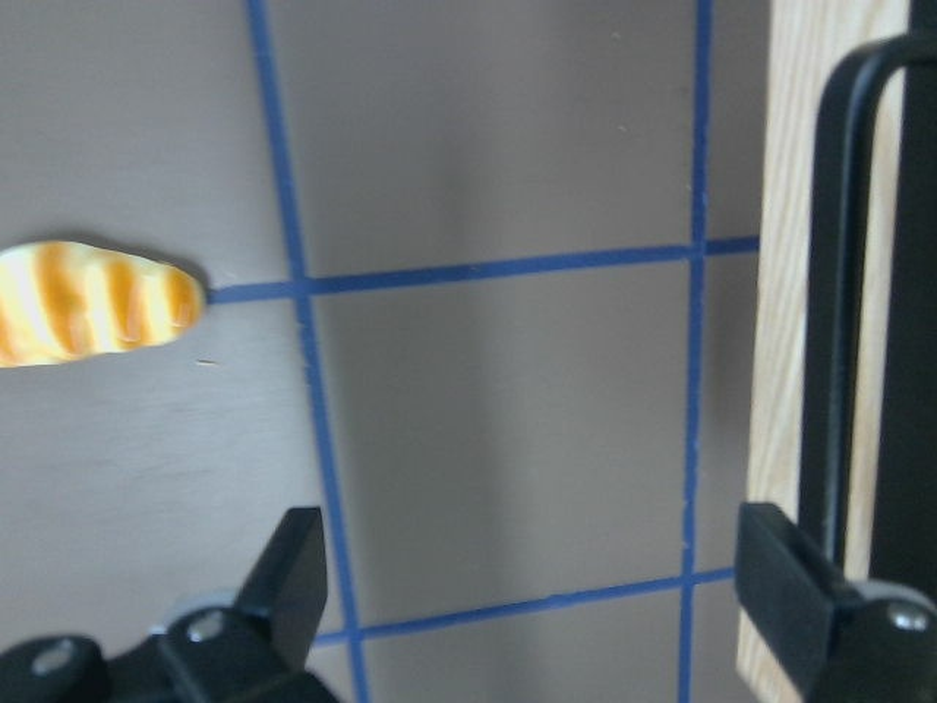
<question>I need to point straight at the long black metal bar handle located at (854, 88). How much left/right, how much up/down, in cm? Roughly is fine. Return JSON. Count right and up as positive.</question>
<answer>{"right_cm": 8, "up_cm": 10}</answer>
